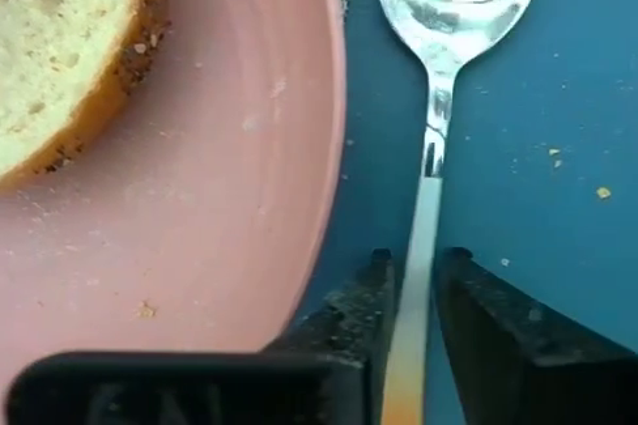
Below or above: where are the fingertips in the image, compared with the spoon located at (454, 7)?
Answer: below
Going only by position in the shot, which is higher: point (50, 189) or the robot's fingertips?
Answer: point (50, 189)
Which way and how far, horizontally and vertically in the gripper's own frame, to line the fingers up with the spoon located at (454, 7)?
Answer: 0.4 inches to the right, 2.4 inches up
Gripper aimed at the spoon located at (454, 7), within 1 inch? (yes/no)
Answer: no
